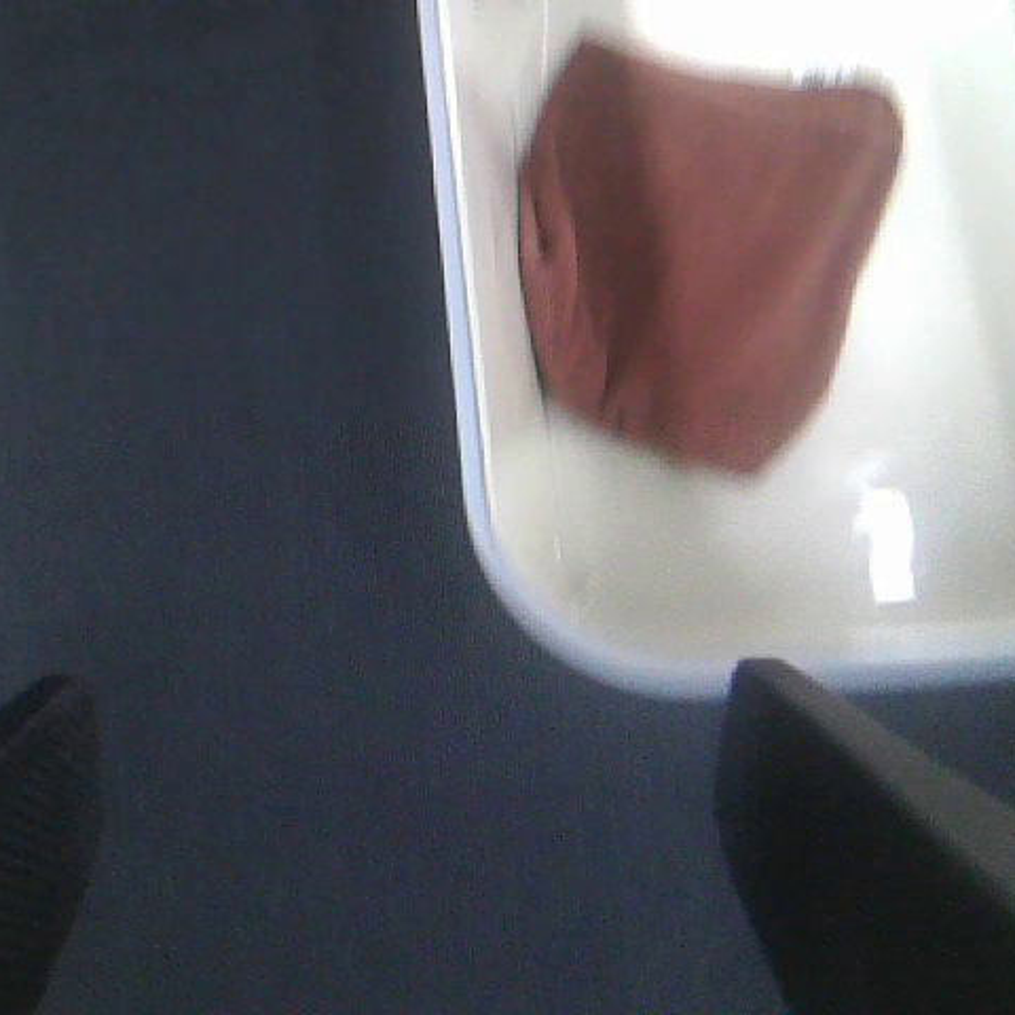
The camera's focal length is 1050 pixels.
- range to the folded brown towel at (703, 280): 44.3 centimetres.
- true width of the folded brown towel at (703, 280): 14.4 centimetres.
